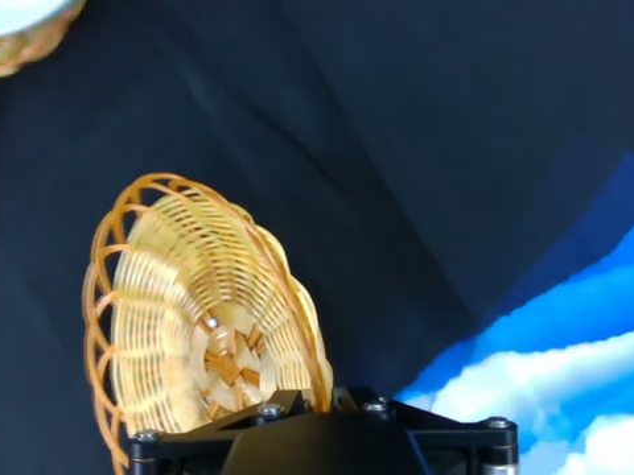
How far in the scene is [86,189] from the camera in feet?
1.299

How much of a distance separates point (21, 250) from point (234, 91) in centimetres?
17.8

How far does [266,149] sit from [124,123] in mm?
95

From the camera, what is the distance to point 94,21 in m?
0.391

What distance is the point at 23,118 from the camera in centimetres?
40.0

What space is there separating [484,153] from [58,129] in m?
0.273

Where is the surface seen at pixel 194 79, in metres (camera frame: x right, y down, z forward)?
(-0.078, -0.100, 0.383)

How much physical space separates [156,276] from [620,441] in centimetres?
28.9

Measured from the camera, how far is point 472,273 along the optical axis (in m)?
0.363

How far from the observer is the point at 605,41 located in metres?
0.349

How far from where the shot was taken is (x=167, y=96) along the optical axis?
386 mm

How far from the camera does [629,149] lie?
0.349 metres

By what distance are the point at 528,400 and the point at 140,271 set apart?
24.6 centimetres

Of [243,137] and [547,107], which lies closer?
[547,107]

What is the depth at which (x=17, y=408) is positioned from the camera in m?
0.408

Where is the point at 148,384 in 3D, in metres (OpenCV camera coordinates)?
(-0.070, 0.062, 0.251)

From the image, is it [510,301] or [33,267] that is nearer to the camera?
[510,301]

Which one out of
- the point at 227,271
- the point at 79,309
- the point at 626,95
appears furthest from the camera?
the point at 79,309

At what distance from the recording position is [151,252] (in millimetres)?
248

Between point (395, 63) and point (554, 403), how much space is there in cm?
22.8

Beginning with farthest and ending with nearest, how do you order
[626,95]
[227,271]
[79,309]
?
[79,309], [626,95], [227,271]

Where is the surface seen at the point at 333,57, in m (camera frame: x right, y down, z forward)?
(0.010, -0.112, 0.371)

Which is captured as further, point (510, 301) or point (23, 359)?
point (23, 359)
